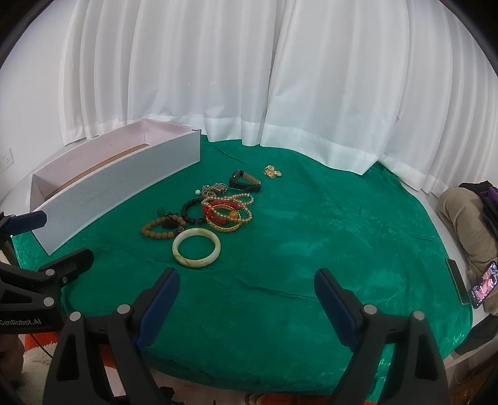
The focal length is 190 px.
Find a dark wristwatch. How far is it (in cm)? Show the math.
Location: (234, 183)
Endpoints: (230, 177), (260, 186)
Apparent size = sqrt((260 - 230)^2 + (186 - 177)^2) = 31 px
Real size: about 7.6 cm
Distance = focal length * real size / apparent size = 190 * 7.6 / 31 = 46.6 cm
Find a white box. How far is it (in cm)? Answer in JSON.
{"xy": [99, 184], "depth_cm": 30.5}
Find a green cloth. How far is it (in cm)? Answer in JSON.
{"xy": [246, 324], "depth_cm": 22.5}
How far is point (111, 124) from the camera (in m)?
0.751
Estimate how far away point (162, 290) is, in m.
0.084
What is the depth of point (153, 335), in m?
0.067
